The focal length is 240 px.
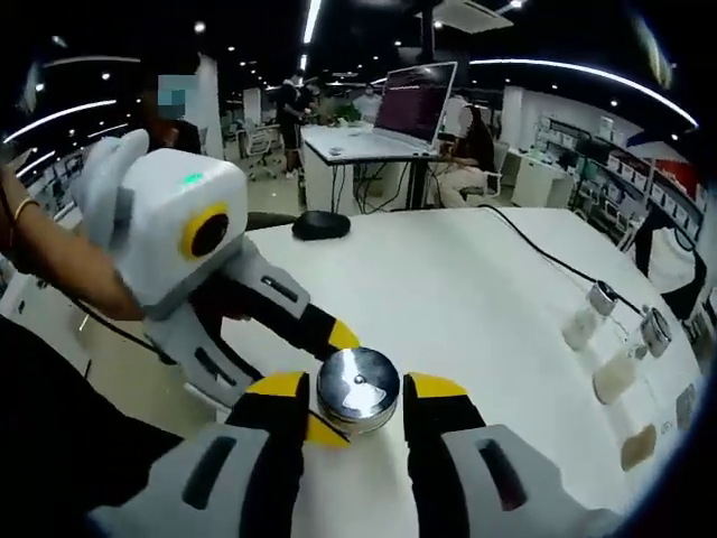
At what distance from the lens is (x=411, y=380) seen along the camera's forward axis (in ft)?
0.327

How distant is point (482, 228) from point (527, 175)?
3085mm

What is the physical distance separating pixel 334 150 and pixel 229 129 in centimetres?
556.8

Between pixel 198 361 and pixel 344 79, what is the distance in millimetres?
6001

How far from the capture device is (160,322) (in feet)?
0.281

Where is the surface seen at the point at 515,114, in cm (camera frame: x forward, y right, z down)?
(374.0, 385.6, -367.2)

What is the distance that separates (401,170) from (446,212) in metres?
1.642

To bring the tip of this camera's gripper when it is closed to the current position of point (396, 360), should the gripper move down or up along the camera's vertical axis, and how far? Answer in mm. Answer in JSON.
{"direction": "down", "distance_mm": 35}

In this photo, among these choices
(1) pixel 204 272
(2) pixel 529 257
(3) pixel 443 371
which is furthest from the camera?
(2) pixel 529 257

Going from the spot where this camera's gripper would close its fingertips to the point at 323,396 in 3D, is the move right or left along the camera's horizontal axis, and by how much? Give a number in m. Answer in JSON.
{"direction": "left", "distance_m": 0.027}

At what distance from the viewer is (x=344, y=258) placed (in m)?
0.351

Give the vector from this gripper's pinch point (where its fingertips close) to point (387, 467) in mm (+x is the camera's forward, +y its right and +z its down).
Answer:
(5, 14, 99)

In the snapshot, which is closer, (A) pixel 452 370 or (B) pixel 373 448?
(B) pixel 373 448

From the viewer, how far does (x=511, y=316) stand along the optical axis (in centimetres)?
25.7

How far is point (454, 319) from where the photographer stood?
257mm

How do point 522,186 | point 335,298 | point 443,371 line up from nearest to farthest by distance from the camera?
point 443,371, point 335,298, point 522,186

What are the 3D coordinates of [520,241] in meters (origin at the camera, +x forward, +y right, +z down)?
(0.416, 0.358, -0.058)

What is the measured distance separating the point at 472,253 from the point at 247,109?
5.950 meters

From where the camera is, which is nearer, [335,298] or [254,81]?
[335,298]

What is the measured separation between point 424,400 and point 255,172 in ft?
14.260

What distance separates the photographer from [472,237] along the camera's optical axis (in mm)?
417

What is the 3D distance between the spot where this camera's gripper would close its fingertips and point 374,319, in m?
0.131

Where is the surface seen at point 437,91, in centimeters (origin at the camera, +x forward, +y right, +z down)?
(41.6, 19.6, -41.8)

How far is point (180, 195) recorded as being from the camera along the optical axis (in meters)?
0.063

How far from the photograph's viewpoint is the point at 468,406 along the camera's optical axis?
0.069 meters

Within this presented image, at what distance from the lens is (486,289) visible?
29.9cm

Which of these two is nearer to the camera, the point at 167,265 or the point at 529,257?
the point at 167,265
